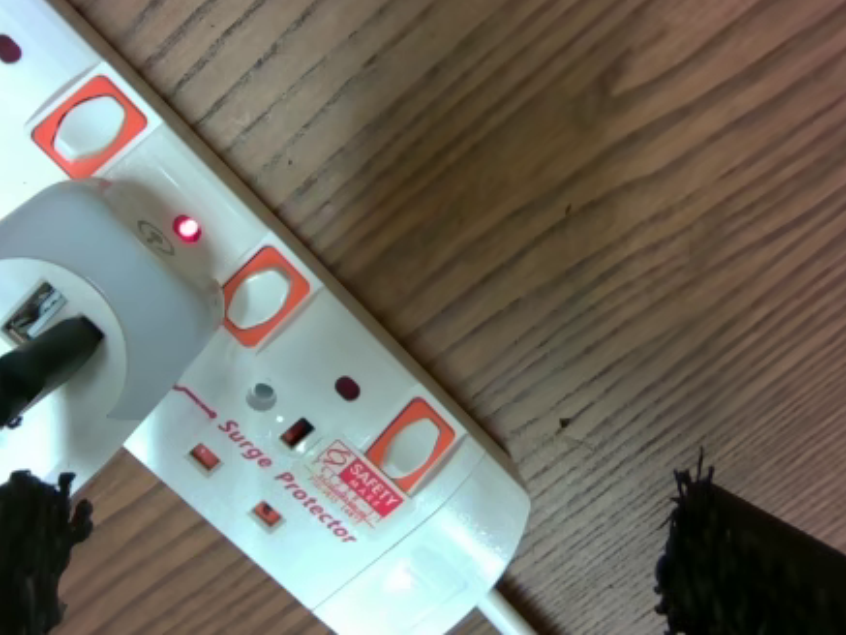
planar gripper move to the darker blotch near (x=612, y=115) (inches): right by 2.5 / up by 1.7
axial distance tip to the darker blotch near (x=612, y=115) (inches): 3.9
